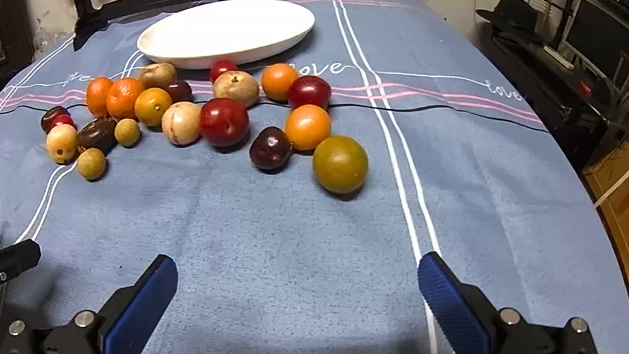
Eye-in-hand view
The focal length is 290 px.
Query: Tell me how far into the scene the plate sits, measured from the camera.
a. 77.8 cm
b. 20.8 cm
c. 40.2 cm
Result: c
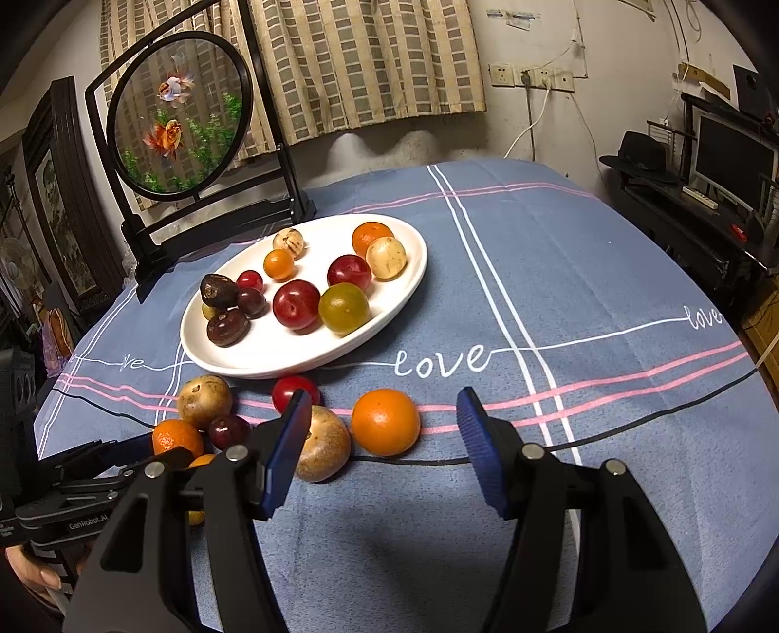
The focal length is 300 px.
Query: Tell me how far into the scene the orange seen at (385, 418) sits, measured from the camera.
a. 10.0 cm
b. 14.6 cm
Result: b
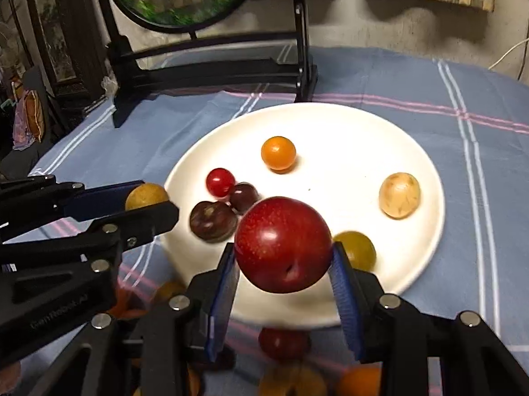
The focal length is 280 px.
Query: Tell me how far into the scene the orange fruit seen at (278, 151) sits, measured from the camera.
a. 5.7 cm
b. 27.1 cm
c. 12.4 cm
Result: b
